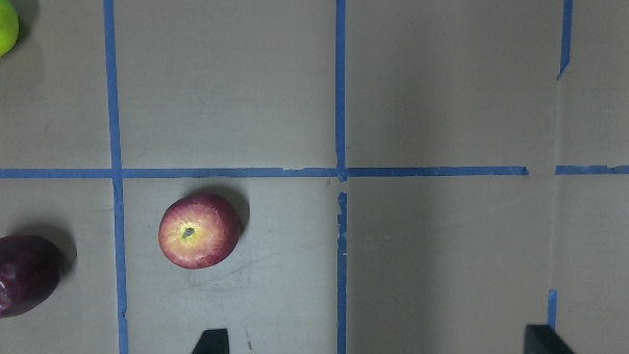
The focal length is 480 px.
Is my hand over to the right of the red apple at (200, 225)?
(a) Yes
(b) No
a
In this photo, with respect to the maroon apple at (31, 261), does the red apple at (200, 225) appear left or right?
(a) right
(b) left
a
